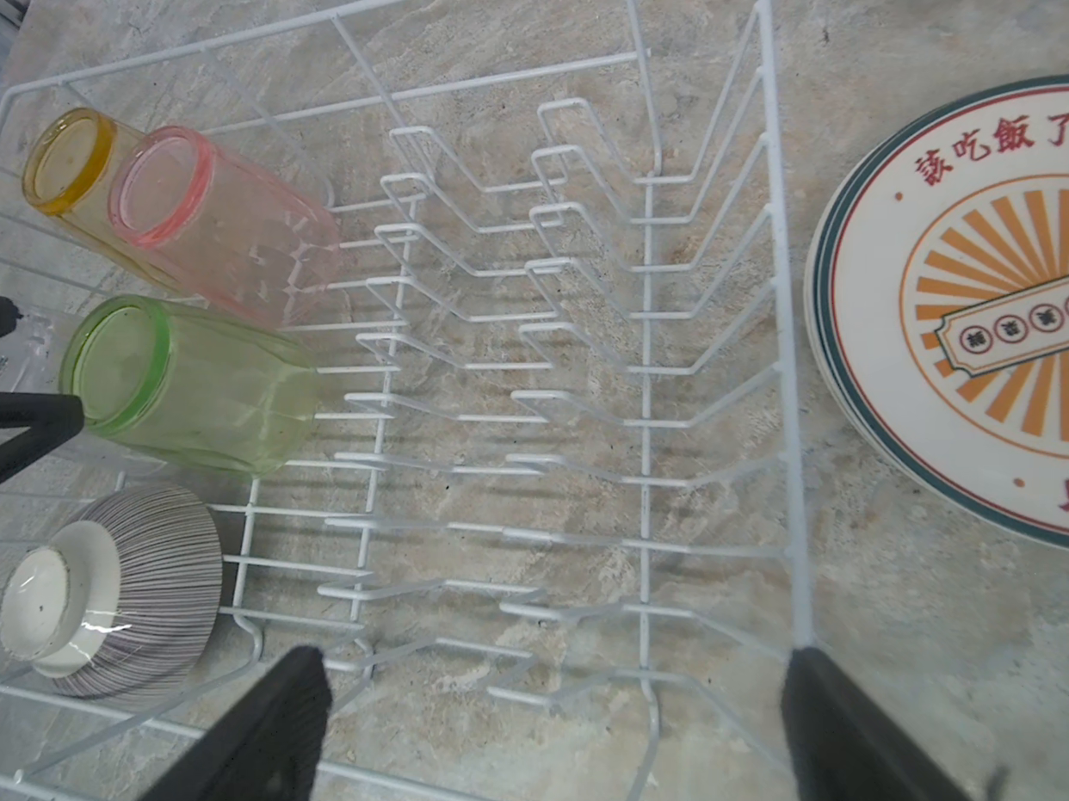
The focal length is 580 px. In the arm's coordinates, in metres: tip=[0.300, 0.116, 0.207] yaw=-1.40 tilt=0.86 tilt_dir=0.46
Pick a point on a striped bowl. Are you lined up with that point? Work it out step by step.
Striped bowl: pixel (112, 592)
Going straight down, the gripper lands at: (671, 611)
Offset right in the image ≈ -0.264 m
Offset up in the image ≈ 0.007 m
Image right, in the arm's axes = (cos(yaw), sin(yaw)) = (cos(-1.40), sin(-1.40)) = (0.170, -0.985)
Image up, in the arm's axes = (-sin(yaw), cos(yaw)) = (0.985, 0.170)
Move = offset right · image right + offset up · image up = -0.264 · (0.170, -0.985) + 0.007 · (0.985, 0.170) = (-0.038, 0.261) m
Goal = tip + move = (0.300, 0.116) + (-0.038, 0.261) = (0.262, 0.377) m
Length of the move = √((-0.038)² + 0.261²) = 0.264 m
Lined up (within 0.02 m)? 0.264 ≥ 0.02, so no
